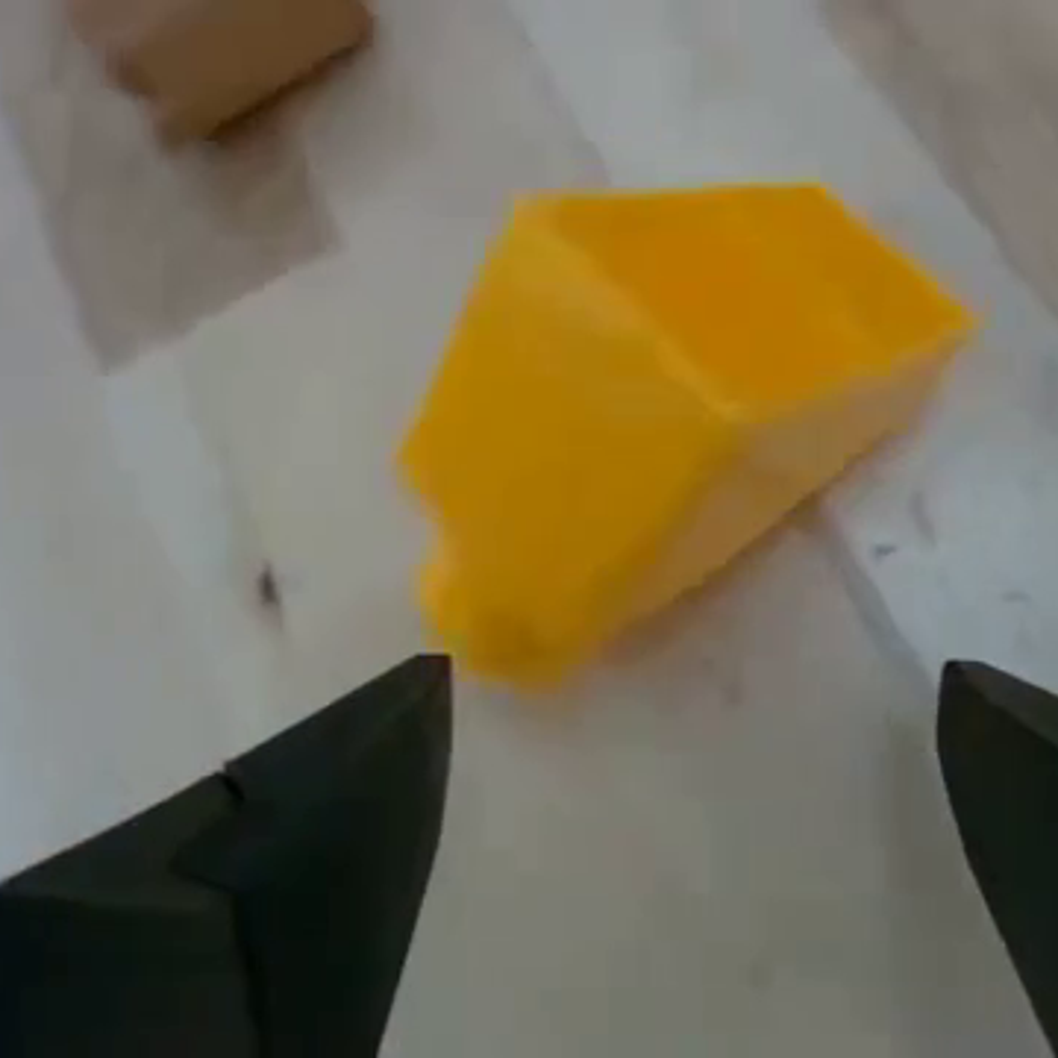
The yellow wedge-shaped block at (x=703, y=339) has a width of 4.8 centimeters.
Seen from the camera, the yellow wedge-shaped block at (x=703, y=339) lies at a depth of 9.8 centimeters.
